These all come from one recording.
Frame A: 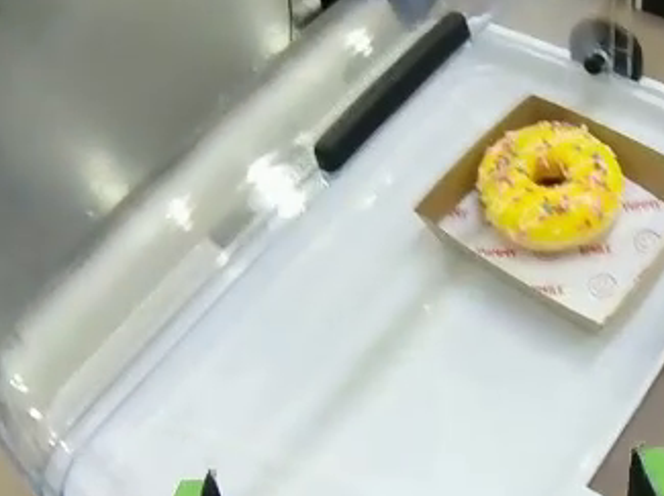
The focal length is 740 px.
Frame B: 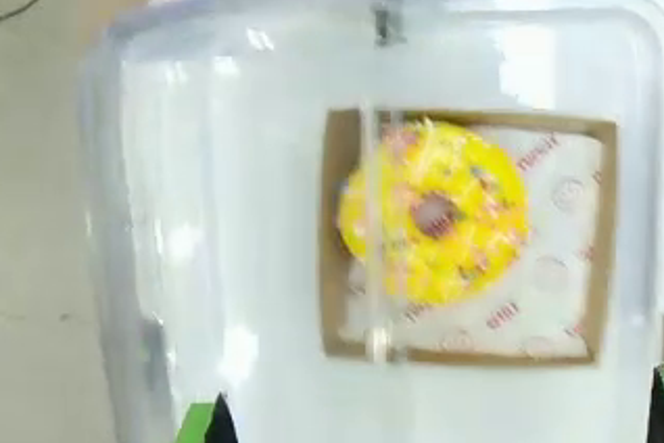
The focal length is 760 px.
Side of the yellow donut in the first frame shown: right.
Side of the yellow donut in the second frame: right.
